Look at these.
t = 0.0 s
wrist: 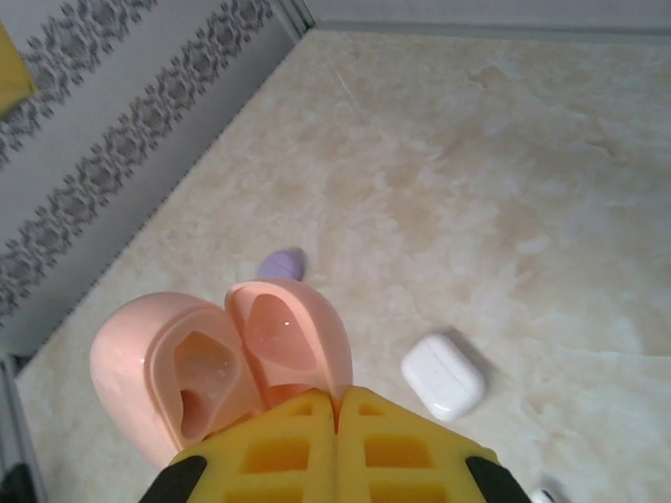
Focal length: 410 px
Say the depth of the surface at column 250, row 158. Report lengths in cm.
Approximately 58.0 cm
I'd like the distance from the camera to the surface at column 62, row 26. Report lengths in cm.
Approximately 52.7 cm
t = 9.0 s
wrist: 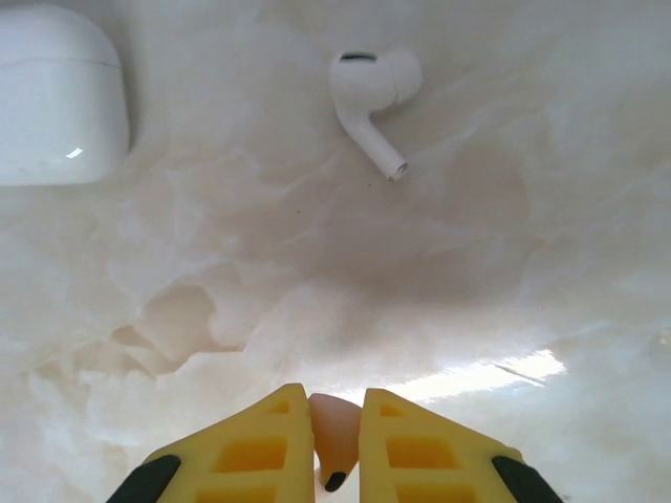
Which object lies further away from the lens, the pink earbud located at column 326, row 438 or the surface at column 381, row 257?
The surface at column 381, row 257
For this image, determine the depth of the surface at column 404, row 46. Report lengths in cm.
Approximately 10.5 cm
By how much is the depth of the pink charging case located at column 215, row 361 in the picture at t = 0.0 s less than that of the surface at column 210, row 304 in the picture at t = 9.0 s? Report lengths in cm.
4.7 cm
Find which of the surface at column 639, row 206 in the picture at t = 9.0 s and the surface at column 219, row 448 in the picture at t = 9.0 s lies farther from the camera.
The surface at column 639, row 206 in the picture at t = 9.0 s
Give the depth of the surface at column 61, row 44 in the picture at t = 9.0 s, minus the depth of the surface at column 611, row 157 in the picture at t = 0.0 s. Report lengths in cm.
-23.2 cm
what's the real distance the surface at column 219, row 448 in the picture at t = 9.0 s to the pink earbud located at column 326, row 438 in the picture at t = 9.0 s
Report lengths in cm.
Approximately 2.9 cm
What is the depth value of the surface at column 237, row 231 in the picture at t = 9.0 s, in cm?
Approximately 12.4 cm
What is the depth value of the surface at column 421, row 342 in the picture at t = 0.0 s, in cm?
Approximately 31.2 cm
